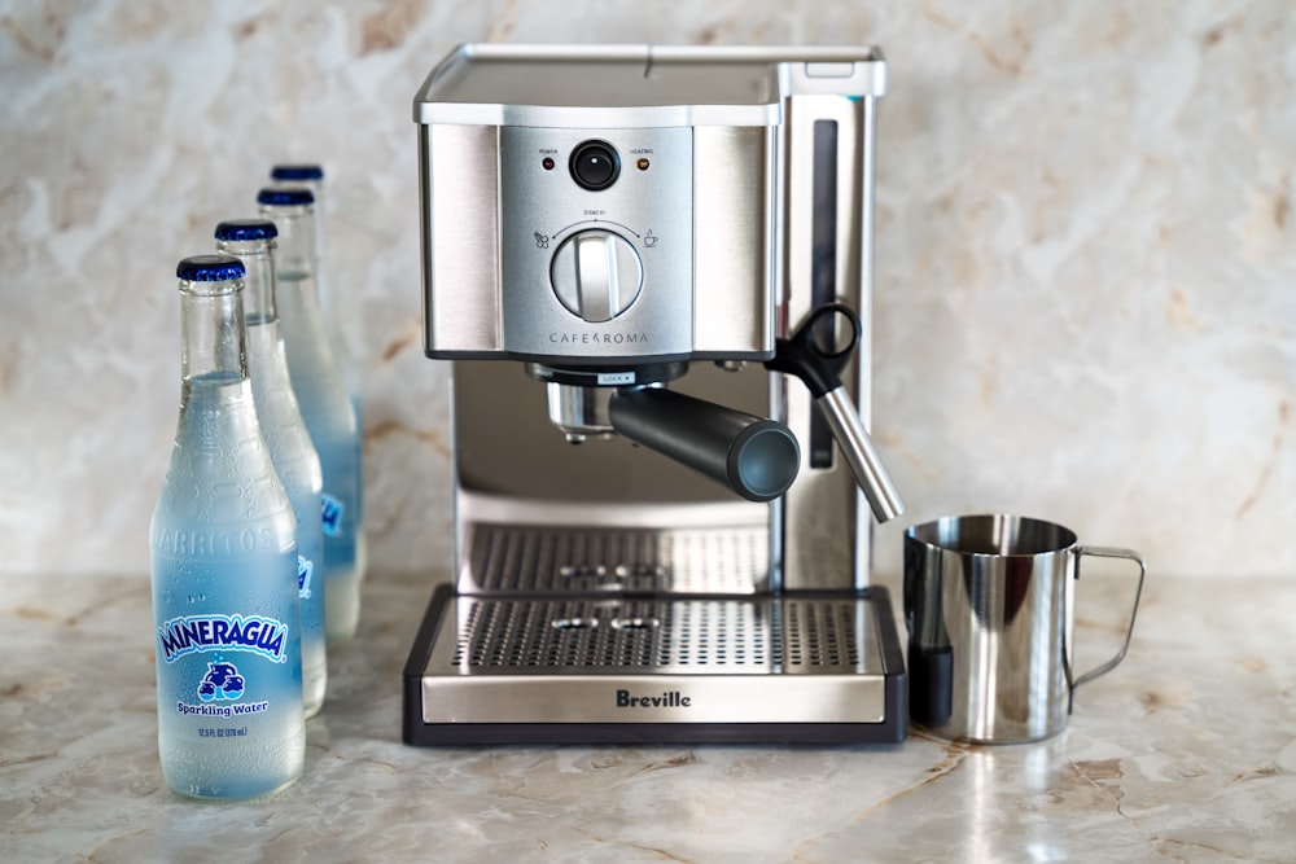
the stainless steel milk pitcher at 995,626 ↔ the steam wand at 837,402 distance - 13.9 cm
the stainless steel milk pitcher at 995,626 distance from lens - 118.6 cm
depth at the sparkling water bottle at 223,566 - 111.0 cm
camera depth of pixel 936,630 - 119.9 cm
